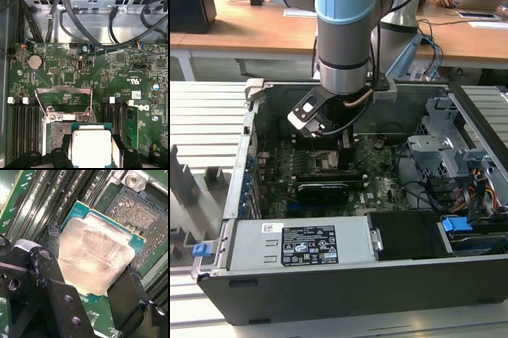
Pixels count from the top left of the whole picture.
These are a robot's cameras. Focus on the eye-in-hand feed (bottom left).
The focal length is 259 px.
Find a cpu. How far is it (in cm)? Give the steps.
Position in the image: (94, 252)
Opposite edges: (60, 235), (122, 271)
Span in the image = sqrt((122 - 60)**2 + (271 - 235)**2) = 72 px
Real span ~ 4.1 cm
Distance from the camera = focal length * real span / span in the image = 259 * 4.1 / 72 = 14.7 cm
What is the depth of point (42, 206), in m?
0.173
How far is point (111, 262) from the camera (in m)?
0.144
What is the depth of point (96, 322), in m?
0.237
